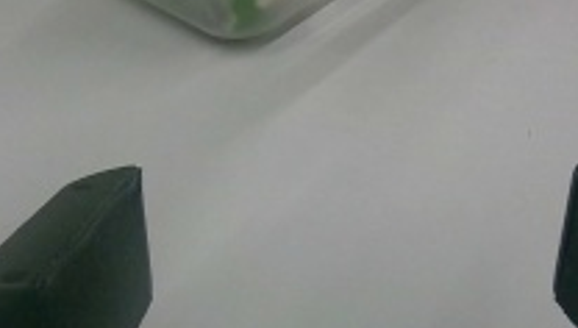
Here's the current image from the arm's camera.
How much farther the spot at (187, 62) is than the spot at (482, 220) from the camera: 7.2 cm.
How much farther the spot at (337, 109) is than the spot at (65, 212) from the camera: 11.9 cm.
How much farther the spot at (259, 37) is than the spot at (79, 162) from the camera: 4.0 cm.
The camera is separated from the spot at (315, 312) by 15.2 cm.
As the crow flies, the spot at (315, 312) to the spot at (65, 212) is 8.0 cm.
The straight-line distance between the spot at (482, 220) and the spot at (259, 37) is 12.1 cm.
